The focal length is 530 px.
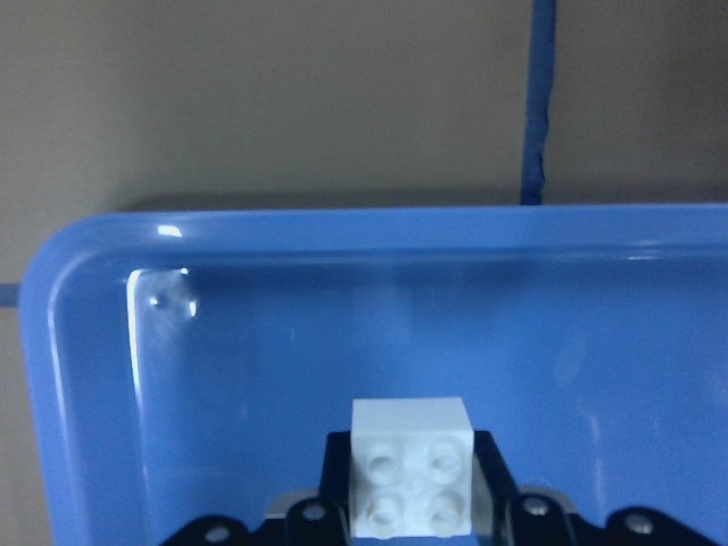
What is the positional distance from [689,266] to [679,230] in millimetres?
19

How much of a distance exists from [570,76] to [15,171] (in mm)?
202

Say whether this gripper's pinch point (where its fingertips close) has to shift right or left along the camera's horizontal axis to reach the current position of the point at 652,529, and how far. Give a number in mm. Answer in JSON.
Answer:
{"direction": "right", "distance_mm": 42}

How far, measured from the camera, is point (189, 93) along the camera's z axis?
0.609ft

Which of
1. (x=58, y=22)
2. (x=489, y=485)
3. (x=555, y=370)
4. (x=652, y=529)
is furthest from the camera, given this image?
(x=555, y=370)

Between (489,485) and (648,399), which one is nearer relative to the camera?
(489,485)

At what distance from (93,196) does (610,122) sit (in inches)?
7.51

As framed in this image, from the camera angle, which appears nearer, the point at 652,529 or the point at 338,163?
the point at 652,529

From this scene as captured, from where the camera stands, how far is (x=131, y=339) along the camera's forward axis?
0.203m

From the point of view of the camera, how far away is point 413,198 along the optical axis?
199 mm

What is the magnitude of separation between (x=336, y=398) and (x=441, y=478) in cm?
8.1

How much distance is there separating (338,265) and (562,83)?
0.104 m

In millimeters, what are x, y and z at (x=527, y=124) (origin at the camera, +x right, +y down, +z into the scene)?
(59, -55, 193)

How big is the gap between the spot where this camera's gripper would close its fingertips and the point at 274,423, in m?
0.072

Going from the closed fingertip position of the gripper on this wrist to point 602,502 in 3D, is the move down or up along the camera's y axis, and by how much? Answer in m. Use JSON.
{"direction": "down", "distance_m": 0.039}

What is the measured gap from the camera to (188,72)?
0.184 meters

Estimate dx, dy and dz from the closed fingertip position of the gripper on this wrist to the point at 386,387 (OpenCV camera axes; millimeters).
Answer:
(-5, -13, 50)

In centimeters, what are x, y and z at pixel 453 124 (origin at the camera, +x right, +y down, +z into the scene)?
(3.1, -5.5, 19.1)

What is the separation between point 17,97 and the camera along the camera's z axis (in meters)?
0.184

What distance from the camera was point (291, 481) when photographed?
0.218 m

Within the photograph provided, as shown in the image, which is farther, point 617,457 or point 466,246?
point 617,457

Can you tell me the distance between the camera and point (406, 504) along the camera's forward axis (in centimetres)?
13.8

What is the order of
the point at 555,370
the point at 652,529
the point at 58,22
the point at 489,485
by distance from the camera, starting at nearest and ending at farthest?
the point at 652,529
the point at 489,485
the point at 58,22
the point at 555,370

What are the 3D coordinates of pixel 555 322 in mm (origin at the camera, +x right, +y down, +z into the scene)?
(74, 19, 206)

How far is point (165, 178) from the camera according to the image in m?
0.193

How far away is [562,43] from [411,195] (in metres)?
0.075

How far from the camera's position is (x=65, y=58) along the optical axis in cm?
18.2
